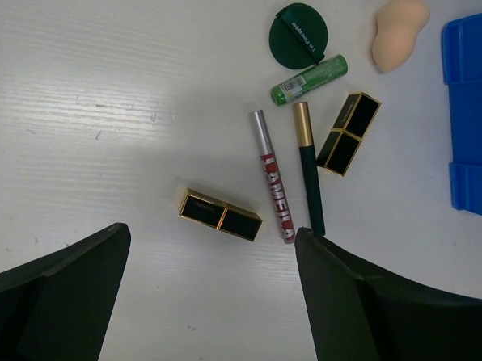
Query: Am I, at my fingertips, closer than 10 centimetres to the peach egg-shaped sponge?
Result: no
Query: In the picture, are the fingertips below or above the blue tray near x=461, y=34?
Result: below
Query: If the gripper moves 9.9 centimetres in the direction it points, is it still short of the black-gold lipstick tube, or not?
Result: yes
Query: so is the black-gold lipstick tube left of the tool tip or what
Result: no
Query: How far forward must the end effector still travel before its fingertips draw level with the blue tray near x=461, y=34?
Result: 20.6 centimetres
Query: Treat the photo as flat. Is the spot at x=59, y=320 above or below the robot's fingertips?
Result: below
